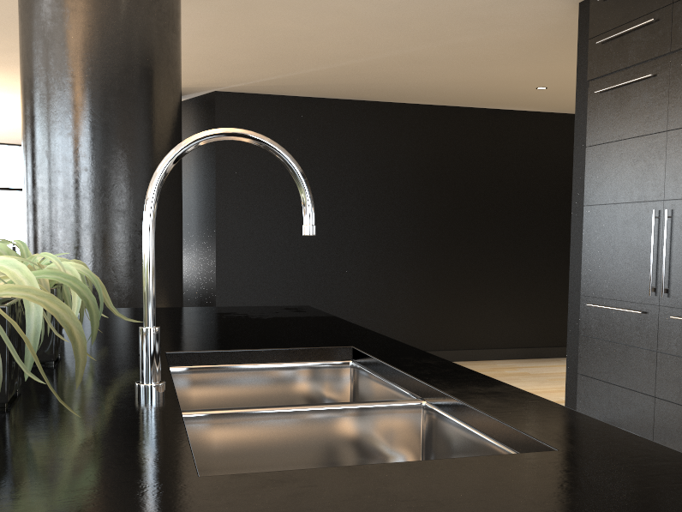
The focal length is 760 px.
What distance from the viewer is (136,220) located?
3649 millimetres

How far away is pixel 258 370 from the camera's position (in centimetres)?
168

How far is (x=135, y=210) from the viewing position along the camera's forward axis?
3643 mm

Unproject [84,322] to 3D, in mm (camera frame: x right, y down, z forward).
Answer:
(-741, 191, 2186)

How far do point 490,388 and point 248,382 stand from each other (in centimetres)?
62

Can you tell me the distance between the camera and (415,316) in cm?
805

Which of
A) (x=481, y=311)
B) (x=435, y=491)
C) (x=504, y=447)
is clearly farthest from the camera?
(x=481, y=311)

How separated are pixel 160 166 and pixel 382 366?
62 cm

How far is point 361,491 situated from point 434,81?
6.46 metres

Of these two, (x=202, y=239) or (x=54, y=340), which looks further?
(x=202, y=239)

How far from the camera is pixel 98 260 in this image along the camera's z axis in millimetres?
3518

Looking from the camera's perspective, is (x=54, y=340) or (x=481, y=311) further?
(x=481, y=311)

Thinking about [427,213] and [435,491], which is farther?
[427,213]

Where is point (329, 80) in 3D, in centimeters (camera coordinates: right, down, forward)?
(-10, -157, 690)

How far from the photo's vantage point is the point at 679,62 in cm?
371

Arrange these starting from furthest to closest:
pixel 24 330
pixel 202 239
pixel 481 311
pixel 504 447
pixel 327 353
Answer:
pixel 481 311 → pixel 202 239 → pixel 327 353 → pixel 24 330 → pixel 504 447

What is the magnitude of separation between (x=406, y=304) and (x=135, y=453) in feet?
23.7

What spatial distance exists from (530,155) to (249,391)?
7203 millimetres

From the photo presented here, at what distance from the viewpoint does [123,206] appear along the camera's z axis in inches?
142

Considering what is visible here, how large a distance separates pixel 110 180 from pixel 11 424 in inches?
106

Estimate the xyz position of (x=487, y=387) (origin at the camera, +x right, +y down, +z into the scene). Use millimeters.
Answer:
(249, 222, 1266)

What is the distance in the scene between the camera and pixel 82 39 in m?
3.47

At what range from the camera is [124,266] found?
11.8ft
